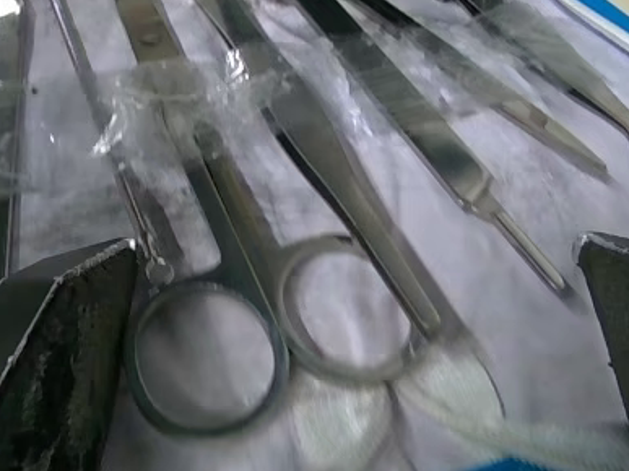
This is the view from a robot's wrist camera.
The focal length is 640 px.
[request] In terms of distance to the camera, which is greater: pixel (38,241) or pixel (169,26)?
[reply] pixel (169,26)
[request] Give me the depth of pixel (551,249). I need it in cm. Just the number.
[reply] 11
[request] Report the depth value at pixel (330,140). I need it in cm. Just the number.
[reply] 12
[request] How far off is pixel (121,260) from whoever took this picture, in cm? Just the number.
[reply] 9
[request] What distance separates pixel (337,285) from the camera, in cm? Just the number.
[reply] 10
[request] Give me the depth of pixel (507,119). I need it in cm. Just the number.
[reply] 13
